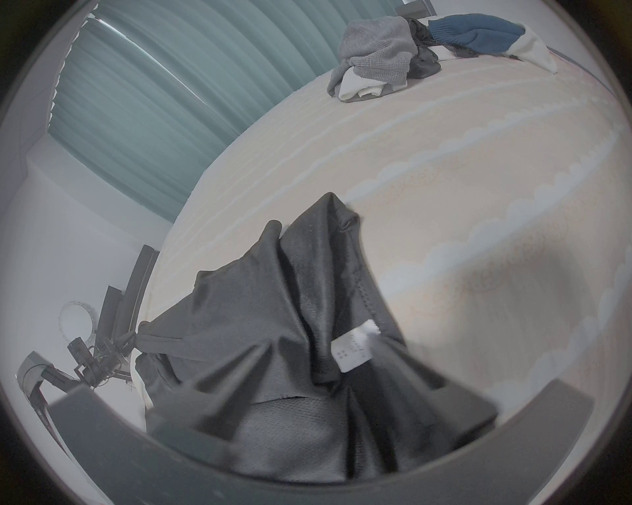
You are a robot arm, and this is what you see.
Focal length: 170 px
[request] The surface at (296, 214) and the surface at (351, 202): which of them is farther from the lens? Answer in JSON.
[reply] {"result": "surface at (296, 214)"}
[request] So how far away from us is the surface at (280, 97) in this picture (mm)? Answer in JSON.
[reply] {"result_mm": 989}
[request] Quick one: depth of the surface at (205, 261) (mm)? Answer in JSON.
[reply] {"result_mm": 246}
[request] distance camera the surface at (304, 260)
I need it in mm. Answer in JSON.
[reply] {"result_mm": 135}
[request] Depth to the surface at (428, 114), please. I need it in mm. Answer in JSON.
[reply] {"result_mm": 124}
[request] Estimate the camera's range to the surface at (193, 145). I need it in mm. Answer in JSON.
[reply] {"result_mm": 1187}
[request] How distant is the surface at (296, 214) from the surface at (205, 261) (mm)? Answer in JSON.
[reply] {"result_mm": 187}
